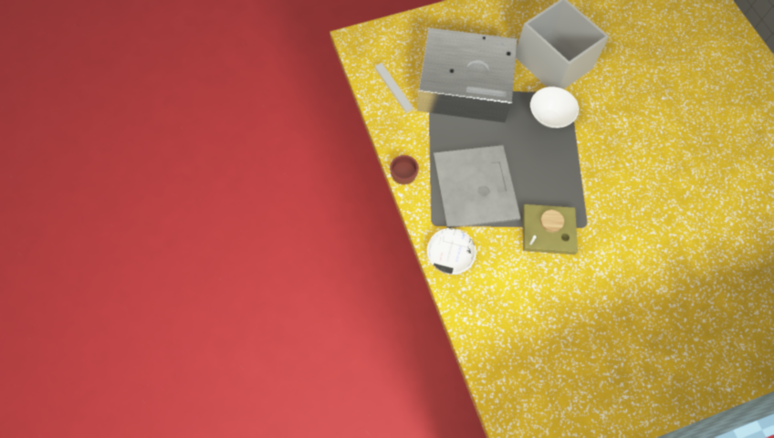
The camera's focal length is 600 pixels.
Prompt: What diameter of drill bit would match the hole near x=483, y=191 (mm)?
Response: approximately 23 mm

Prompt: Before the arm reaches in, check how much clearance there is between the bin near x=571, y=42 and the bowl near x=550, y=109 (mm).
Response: approximately 13 mm

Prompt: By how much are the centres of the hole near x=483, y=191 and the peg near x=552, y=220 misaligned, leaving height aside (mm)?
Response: approximately 140 mm

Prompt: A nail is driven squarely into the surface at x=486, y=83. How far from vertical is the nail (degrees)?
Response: approximately 1 deg

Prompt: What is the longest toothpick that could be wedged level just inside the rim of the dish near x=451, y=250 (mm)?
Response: approximately 86 mm

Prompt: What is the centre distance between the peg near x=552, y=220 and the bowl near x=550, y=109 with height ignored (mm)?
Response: approximately 243 mm

